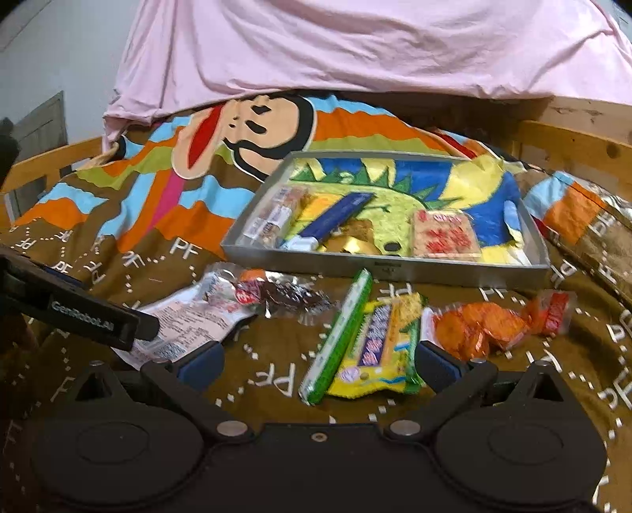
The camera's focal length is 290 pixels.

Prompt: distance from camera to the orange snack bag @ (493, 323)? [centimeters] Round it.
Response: 19

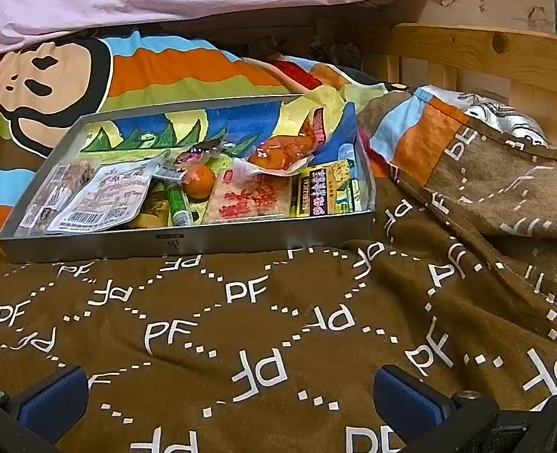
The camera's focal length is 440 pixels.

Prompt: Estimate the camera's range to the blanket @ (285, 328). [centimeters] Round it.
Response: 25

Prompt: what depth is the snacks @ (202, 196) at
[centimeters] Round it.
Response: 42

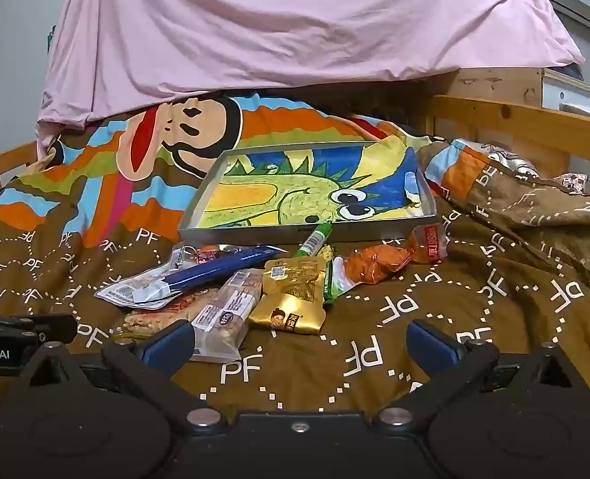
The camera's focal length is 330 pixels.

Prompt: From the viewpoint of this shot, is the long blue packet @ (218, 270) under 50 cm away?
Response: Yes.

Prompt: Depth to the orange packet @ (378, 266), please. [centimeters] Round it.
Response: 33

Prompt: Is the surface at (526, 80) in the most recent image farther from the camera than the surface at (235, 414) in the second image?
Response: Yes.

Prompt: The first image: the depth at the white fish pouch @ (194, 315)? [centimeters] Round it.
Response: 24

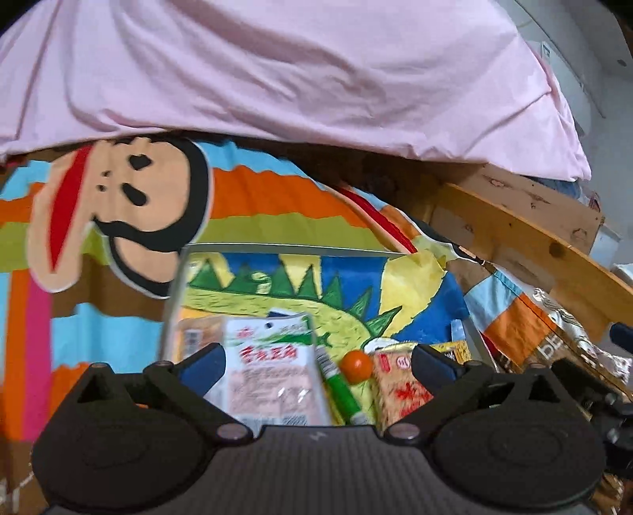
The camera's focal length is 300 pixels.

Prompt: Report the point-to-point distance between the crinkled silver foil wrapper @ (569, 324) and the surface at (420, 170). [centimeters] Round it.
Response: 47

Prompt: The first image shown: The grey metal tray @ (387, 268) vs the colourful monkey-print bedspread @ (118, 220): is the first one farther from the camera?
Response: No.

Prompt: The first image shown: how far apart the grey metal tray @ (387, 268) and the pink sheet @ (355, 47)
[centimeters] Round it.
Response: 54

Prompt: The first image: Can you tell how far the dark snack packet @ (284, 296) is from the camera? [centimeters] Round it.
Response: 25

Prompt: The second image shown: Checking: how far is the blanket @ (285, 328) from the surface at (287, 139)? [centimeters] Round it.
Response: 23

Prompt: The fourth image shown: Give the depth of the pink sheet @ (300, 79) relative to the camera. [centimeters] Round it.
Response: 41

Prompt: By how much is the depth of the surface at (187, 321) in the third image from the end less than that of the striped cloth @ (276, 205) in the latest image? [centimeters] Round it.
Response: 14

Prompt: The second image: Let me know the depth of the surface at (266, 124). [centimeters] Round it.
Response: 54

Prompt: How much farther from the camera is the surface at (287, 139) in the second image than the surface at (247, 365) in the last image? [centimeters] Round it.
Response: 16

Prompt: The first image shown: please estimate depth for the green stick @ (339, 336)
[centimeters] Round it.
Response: 21

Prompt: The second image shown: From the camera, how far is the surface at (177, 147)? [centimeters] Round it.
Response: 53

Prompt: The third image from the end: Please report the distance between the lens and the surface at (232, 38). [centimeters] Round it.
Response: 75

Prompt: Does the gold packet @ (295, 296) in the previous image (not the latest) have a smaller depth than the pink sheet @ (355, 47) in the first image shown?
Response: Yes.

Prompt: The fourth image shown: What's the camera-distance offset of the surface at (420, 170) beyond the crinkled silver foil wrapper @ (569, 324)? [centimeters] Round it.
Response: 34

